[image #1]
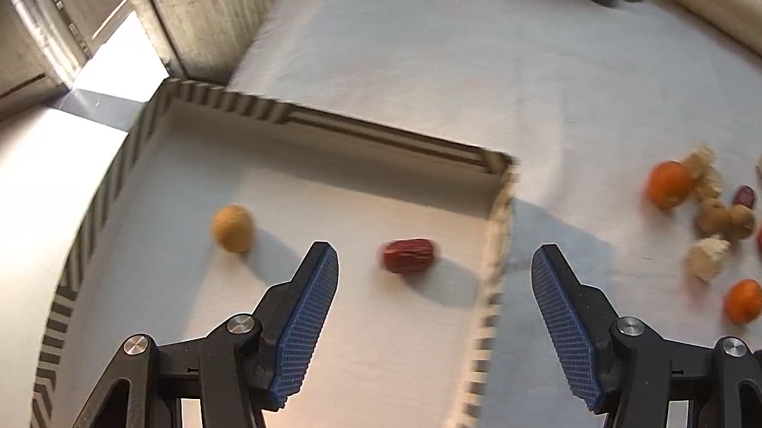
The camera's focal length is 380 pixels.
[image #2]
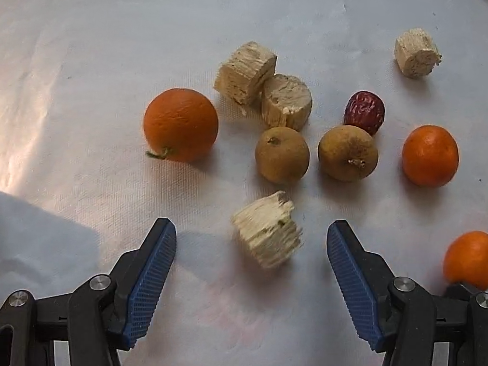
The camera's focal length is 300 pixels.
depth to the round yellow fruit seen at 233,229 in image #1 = 17.1 cm
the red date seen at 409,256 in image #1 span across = 2.7 cm
